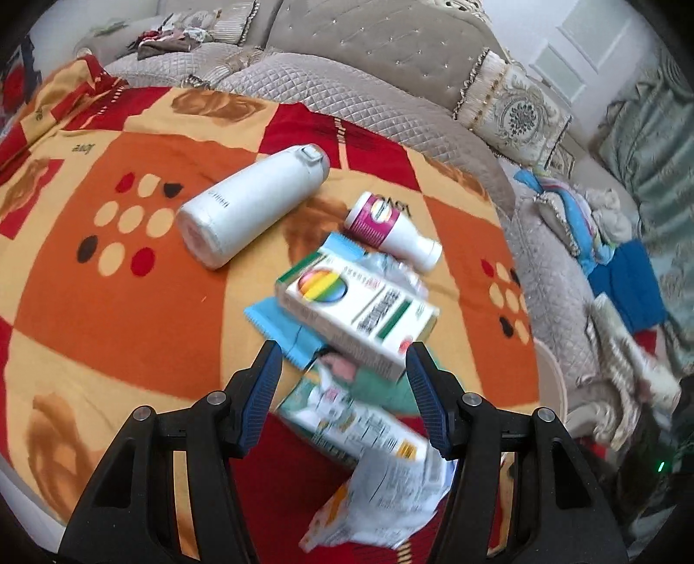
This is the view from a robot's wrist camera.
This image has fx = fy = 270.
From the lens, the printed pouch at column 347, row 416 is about 17 centimetres away.
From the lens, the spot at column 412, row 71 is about 103 centimetres away.
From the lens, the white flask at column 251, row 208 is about 21 centimetres away.
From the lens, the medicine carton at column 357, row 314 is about 16 centimetres away.
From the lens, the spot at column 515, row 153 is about 115 centimetres away.
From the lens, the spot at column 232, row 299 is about 22 centimetres away.
